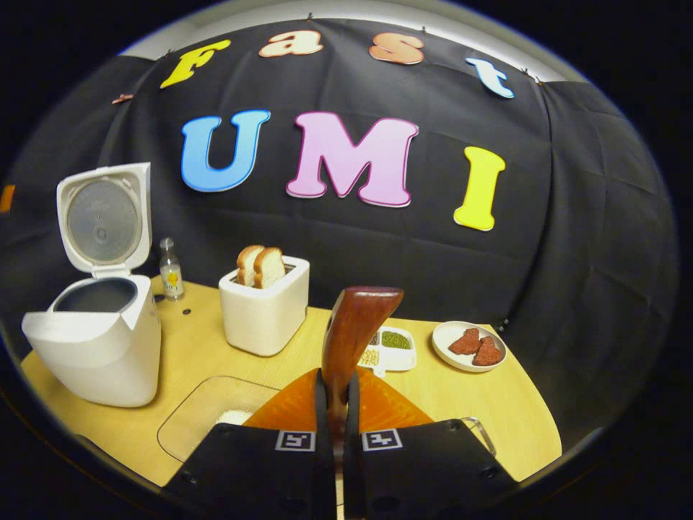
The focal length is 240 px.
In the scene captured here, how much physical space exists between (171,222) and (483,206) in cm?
103.0

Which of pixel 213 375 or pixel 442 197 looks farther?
pixel 442 197

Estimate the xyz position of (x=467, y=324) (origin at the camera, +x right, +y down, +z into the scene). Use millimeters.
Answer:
(314, 185, 519)

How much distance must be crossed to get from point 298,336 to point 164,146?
2.746 feet

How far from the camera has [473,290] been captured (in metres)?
0.70

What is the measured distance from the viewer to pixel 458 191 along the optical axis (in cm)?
60.3

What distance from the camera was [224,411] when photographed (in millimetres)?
241

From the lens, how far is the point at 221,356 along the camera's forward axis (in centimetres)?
36.8

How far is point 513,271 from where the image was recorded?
67.1 cm

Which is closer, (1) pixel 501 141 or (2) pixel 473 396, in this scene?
(2) pixel 473 396

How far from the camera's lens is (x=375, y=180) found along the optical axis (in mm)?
607

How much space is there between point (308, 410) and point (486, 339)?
529 mm

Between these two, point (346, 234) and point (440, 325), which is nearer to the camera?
point (440, 325)

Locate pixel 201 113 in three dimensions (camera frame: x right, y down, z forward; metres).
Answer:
(-0.490, -0.586, 0.525)

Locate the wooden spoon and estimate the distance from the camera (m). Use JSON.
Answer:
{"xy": [354, 328], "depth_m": 0.103}

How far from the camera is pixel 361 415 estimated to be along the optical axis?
8.0 cm

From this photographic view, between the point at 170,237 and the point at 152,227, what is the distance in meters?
0.09

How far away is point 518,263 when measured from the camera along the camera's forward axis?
663mm
